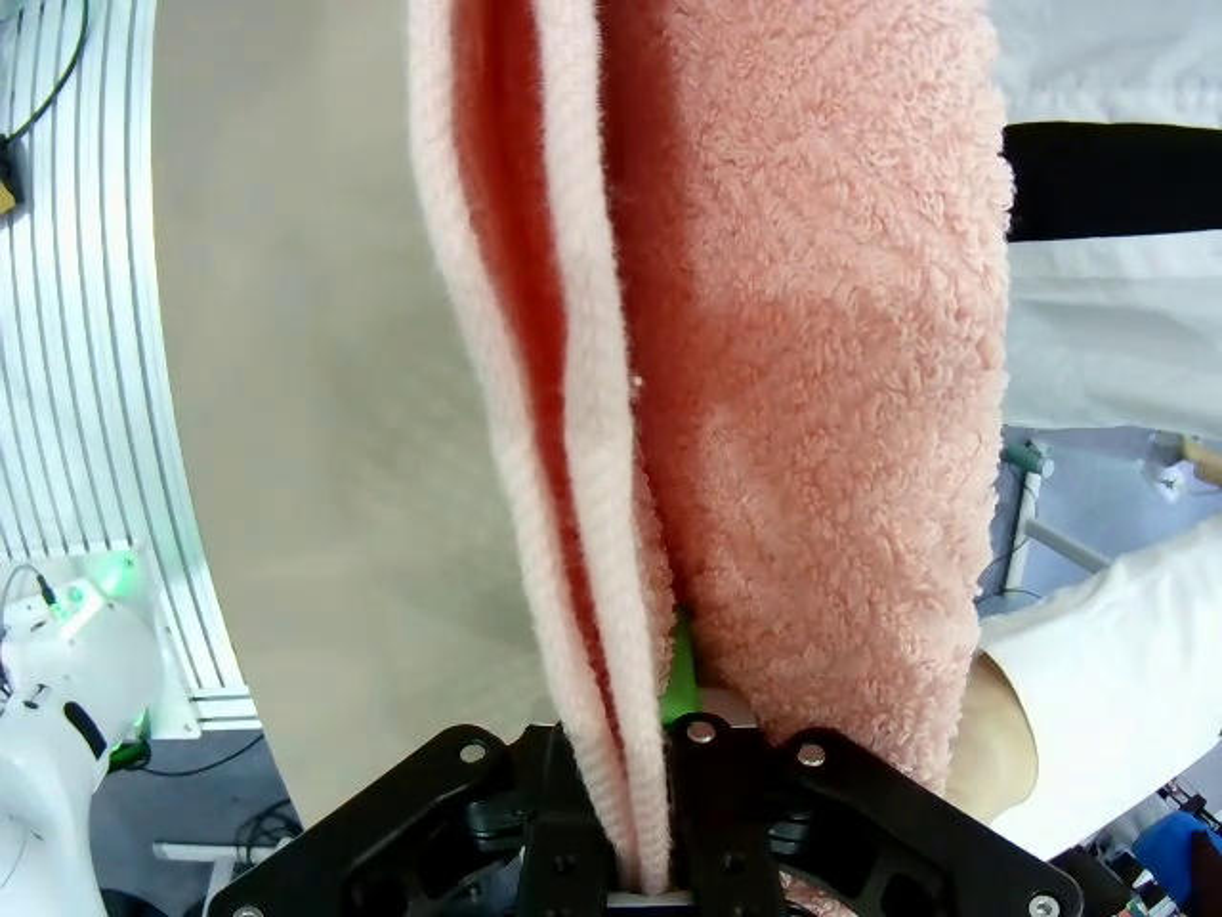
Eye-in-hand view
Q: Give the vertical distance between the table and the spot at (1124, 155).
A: 21.5 centimetres
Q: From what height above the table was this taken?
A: 49.5 centimetres
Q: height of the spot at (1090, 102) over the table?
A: 18.6 centimetres
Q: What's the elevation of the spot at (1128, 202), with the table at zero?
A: 21.8 centimetres
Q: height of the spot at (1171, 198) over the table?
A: 25.0 centimetres
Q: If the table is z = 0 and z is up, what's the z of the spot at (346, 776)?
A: 0.0 centimetres
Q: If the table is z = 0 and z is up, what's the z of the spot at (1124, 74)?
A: 21.2 centimetres
